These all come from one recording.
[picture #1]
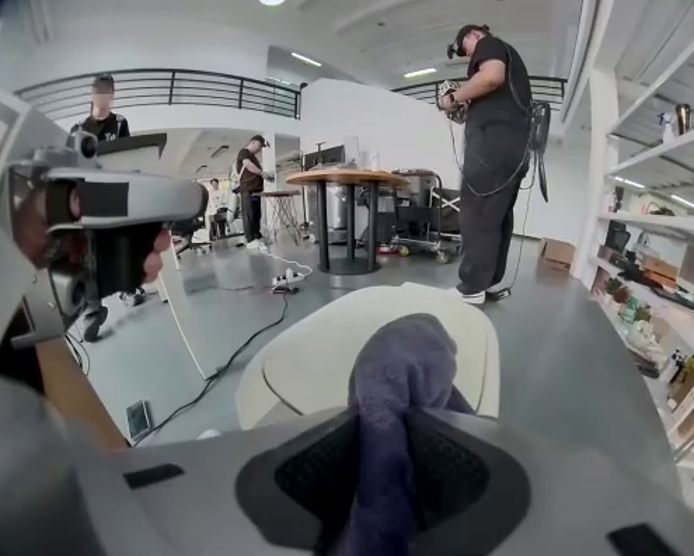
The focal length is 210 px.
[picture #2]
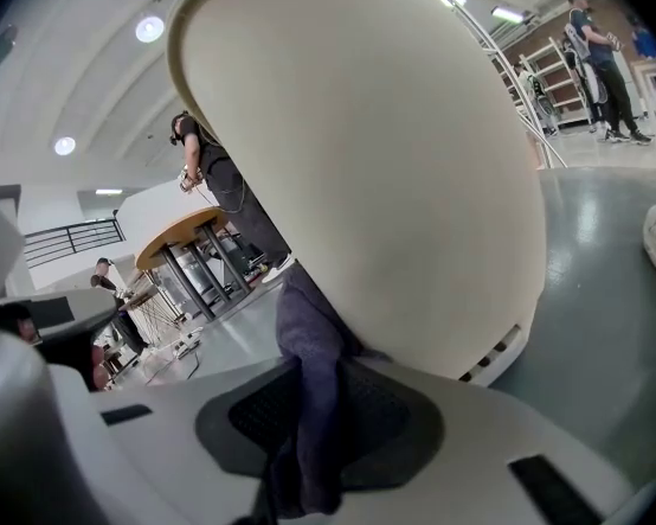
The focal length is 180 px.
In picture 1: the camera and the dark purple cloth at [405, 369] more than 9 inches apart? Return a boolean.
false
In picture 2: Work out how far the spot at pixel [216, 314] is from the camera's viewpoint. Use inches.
About 55.2 inches.
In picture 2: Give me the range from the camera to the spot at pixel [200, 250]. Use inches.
Looks like 75.3 inches.
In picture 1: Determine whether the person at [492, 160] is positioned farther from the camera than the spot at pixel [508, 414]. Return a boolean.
true
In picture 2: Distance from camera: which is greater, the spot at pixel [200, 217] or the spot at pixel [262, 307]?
The spot at pixel [200, 217] is more distant.
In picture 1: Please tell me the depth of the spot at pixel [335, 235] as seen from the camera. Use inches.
About 108.6 inches.
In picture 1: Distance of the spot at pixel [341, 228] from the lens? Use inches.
That's 107.3 inches.
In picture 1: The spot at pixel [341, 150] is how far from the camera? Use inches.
I'd say 150.4 inches.
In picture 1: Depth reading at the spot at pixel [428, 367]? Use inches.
Close to 4.2 inches.
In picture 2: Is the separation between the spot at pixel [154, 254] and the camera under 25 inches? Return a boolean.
false
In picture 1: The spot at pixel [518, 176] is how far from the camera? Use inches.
It's roughly 30.8 inches from the lens.
